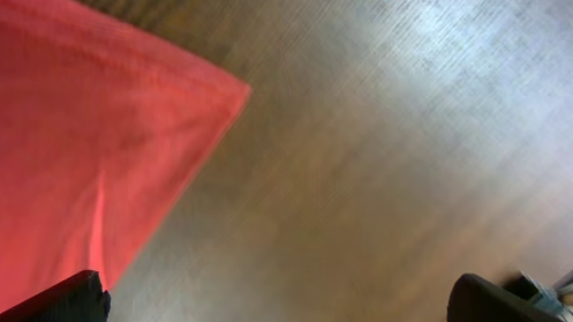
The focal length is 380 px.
Relative to the gripper, the red cloth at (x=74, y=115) is on the left.
To bring the jaws onto the red cloth vertically in the wrist view, the gripper should travel 2.4 cm up.
The forward offset of the red cloth from the gripper's fingertips along the gripper's axis is 6.9 cm.
